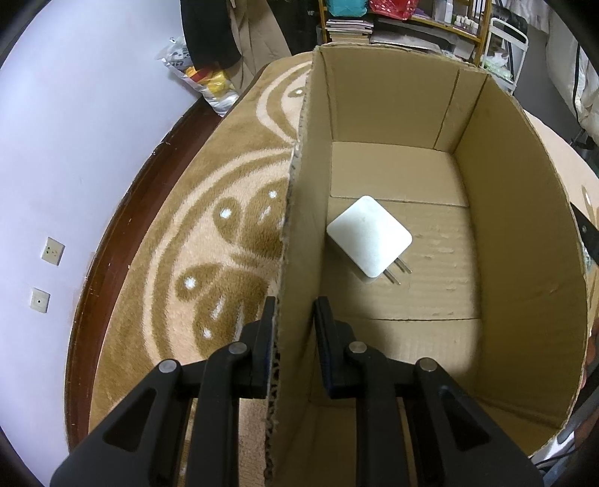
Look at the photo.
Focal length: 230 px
Give me the direct distance from point x=105, y=206 to the white charger at pixel x=369, y=236.
Options: 99.8 centimeters | 54.6 centimeters
99.8 centimeters
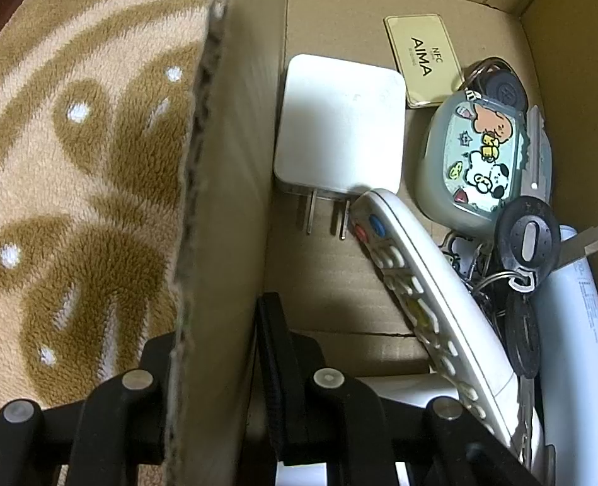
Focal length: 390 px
Give me the direct distance from the white remote at pixel x=436, y=305 to the white charger at pixel x=338, y=128.
Options: 14.1 centimeters | 30.1 centimeters | 6.6 centimeters
6.6 centimeters
